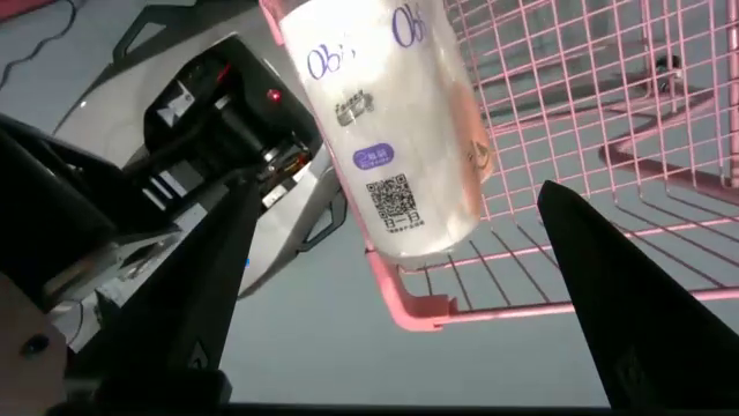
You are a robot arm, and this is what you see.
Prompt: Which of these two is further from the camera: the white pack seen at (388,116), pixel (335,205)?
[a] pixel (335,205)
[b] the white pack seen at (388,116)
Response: [a] pixel (335,205)

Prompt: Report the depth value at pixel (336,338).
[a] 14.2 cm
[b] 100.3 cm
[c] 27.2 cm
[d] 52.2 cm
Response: [b] 100.3 cm

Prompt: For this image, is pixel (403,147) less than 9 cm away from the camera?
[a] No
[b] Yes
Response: [a] No

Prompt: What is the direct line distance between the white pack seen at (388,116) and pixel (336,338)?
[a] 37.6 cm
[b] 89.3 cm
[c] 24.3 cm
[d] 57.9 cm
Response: [b] 89.3 cm

